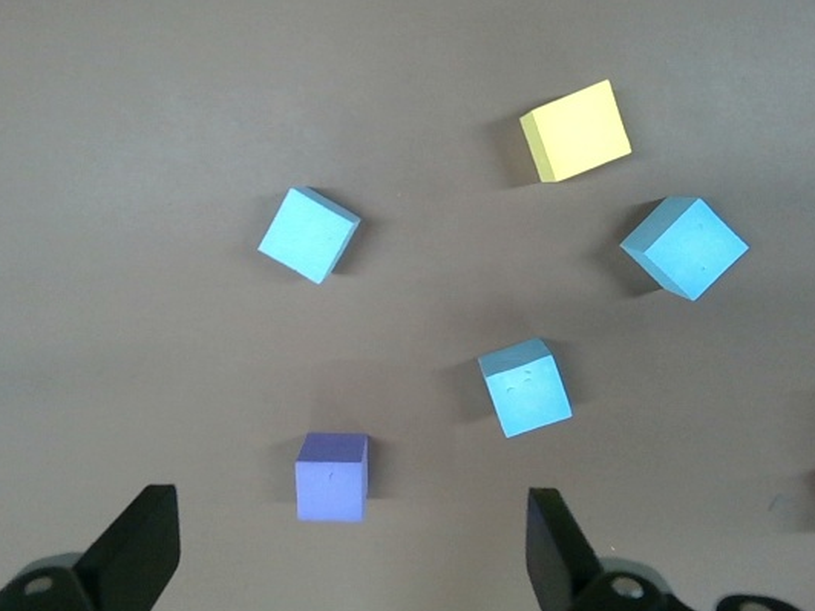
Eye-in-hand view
Does nudging the light blue foam cube at [523, 375] on its left side, as the camera sees it, move it farther or closer, relative to the purple cube at [331, 463]?
Farther.
Which of the yellow cube at [576, 133] or the purple cube at [331, 463] could be slid left, as the camera sees it, without getting any closer to the other?
The purple cube.
Which of the yellow cube at [576, 133] or the light blue foam cube at [523, 375] would a wiper moving upward from the image's bottom border reach sooner?
The light blue foam cube.
Suppose a haze effect is added that grows stronger toward the bottom of the picture; which of the purple cube at [331, 463] or the yellow cube at [576, 133] looks hazier?
The purple cube.
